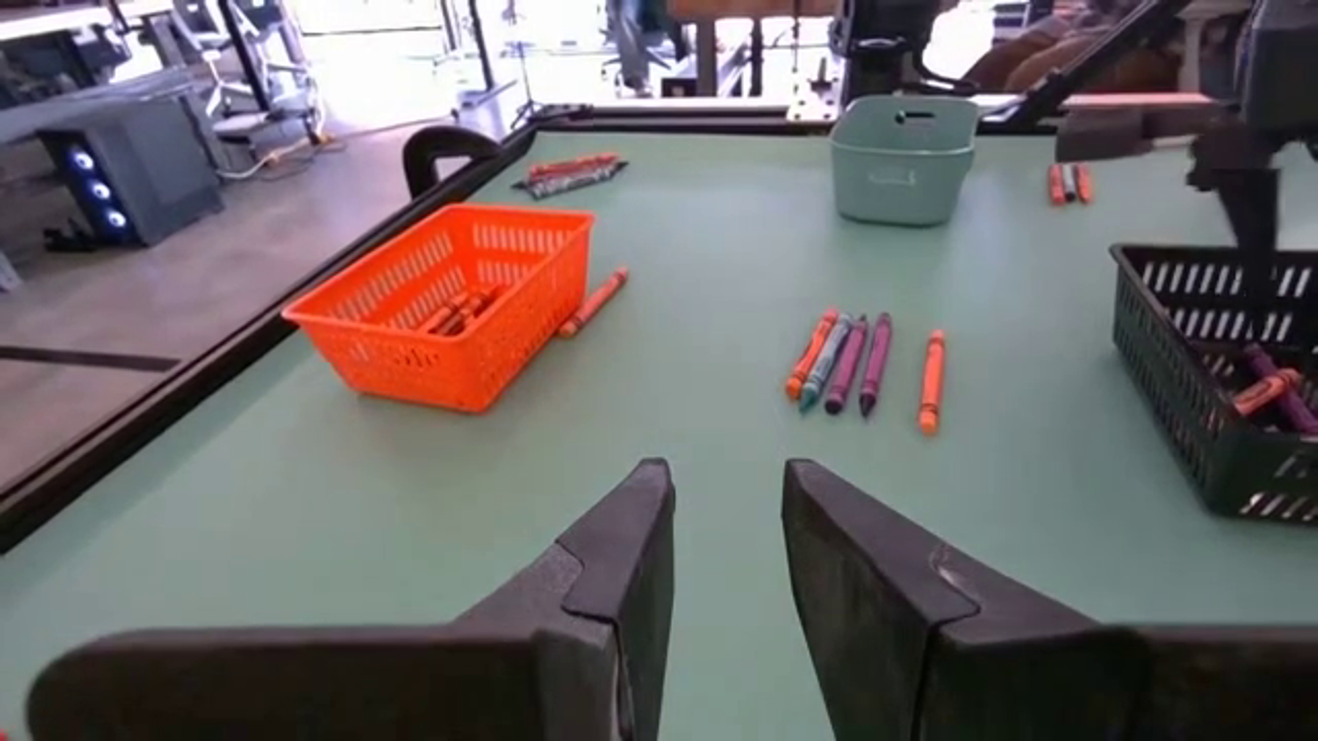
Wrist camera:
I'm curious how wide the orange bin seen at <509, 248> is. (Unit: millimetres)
163 millimetres.
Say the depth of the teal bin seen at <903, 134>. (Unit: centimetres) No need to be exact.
58 centimetres.
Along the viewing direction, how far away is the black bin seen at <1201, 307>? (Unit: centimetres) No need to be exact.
36 centimetres.
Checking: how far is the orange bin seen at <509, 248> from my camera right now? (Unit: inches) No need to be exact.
17 inches.
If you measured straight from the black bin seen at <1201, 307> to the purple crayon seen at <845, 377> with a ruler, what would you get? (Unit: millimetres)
208 millimetres.
